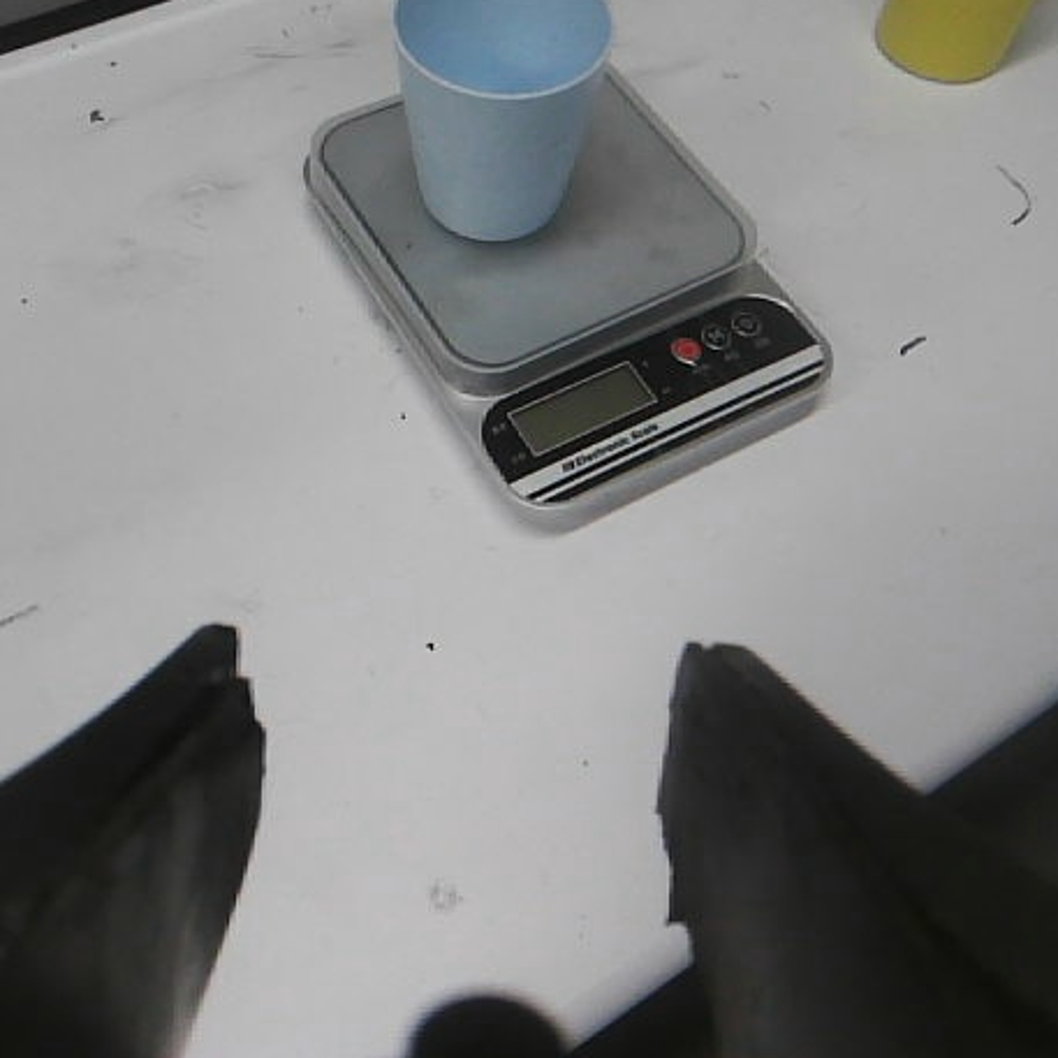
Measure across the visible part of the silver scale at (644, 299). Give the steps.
Actual span ≈ 14.7 cm
Edges: (414, 363), (708, 177)
Span in pixels = √((708 − 414)² + (363 − 177)²) = 348 px
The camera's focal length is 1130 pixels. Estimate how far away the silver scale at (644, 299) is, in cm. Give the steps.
Distance = focal length × actual span / span in pixels = 1130 × 14.7 / 348 = 47.7 cm
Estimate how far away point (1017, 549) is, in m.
0.425
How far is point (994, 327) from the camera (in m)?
0.482
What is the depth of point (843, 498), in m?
0.434
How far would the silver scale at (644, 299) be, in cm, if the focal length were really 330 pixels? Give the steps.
Distance = focal length × actual span / span in pixels = 330 × 14.7 / 348 = 13.9 cm
